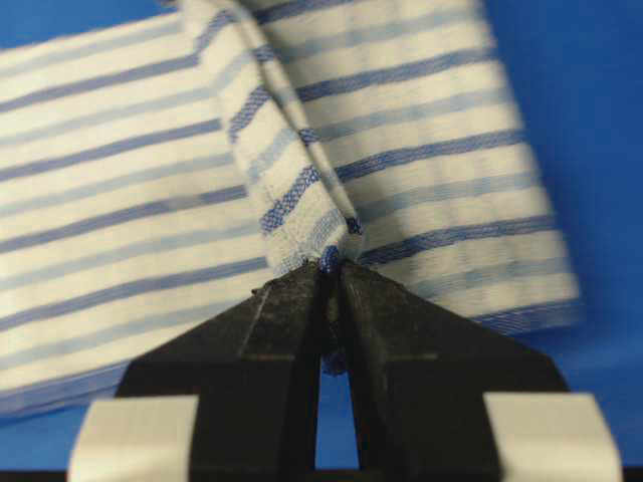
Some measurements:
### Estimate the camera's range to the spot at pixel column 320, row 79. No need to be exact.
23 cm

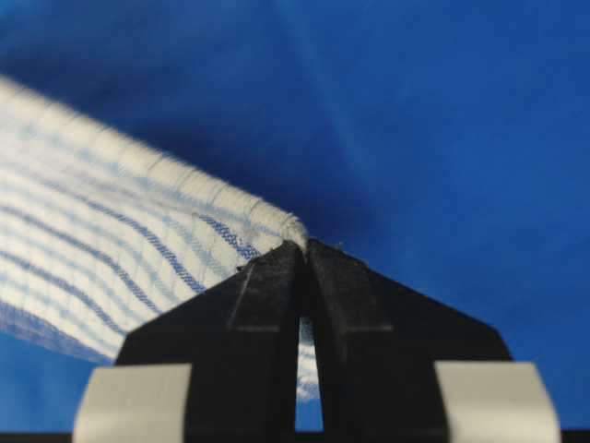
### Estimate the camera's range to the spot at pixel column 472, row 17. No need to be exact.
34 cm

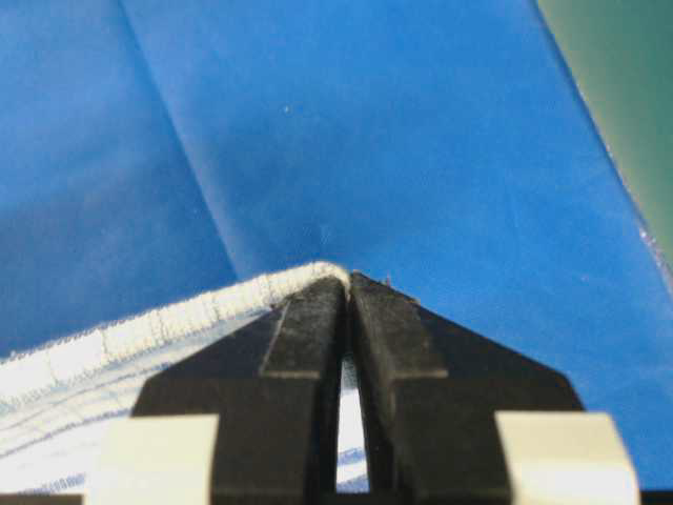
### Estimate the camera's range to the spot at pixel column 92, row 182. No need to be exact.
28 cm

